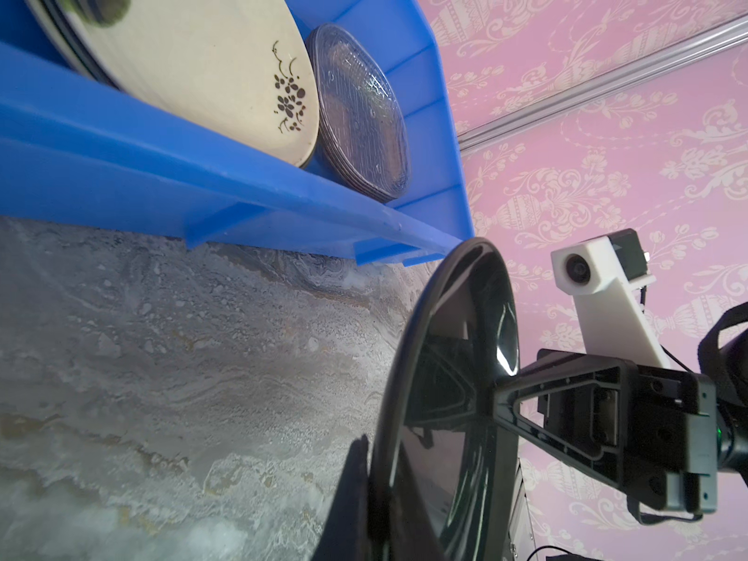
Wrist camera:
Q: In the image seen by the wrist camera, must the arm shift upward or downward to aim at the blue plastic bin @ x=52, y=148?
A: Up, in the image.
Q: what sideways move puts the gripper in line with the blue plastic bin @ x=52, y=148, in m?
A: Best guess: 0.064 m to the left.
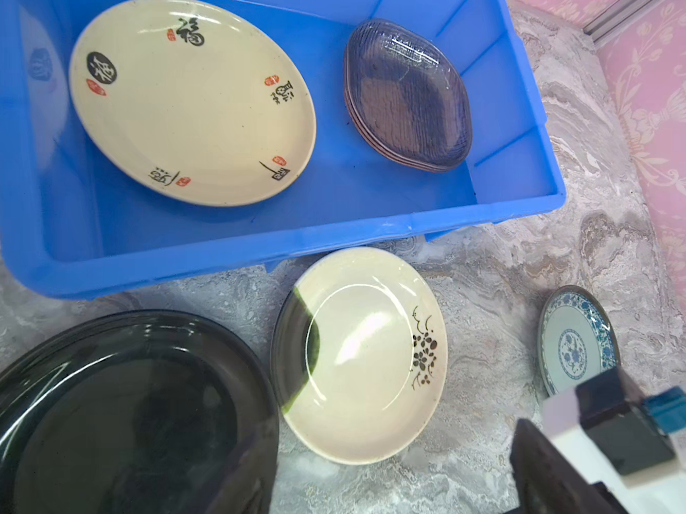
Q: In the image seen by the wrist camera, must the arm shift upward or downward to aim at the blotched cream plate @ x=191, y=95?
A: Up, in the image.
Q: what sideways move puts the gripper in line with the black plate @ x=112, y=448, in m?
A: Best guess: 0.156 m to the left.
